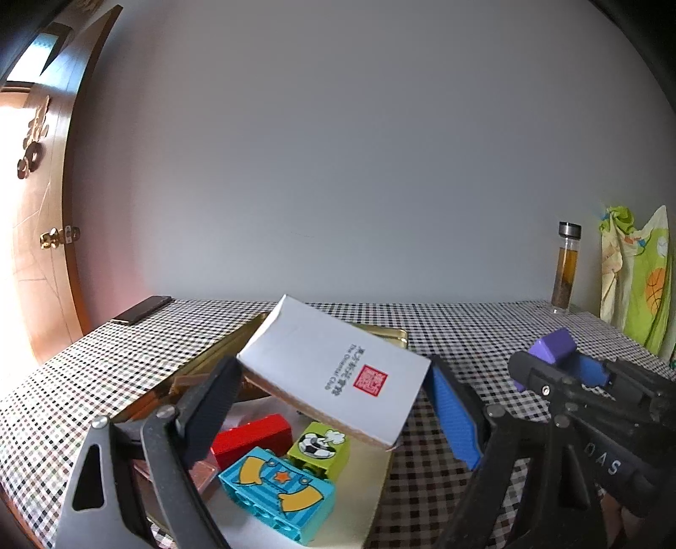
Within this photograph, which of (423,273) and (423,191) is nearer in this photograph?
(423,191)

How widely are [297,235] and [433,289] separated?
0.30m

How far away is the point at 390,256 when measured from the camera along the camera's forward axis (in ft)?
1.65

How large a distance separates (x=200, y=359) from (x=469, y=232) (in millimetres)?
522

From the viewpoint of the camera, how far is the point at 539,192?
1.410ft

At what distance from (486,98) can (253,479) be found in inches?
28.28

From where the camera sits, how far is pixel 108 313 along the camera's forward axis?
60.6 centimetres

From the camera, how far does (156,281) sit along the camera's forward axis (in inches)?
22.05

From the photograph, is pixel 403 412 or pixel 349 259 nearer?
pixel 403 412

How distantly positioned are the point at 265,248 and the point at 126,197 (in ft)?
1.46

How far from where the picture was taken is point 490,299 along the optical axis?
50.8 cm

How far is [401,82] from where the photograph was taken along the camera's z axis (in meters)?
0.40

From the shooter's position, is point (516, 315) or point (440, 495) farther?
point (516, 315)

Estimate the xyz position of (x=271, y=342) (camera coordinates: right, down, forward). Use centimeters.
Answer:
(-2.6, 2.4, 10.9)

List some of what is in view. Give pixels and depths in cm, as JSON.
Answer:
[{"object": "red brick", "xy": [254, 435], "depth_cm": 15.4}, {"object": "blue patterned brick", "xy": [279, 490], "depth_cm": 11.0}, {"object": "white box", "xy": [334, 372], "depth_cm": 9.9}, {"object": "green football brick", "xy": [321, 448], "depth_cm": 14.8}]

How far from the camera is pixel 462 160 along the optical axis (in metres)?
0.43

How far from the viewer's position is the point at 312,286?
1.751ft

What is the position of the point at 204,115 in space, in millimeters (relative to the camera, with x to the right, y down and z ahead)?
(-288, -394, 442)
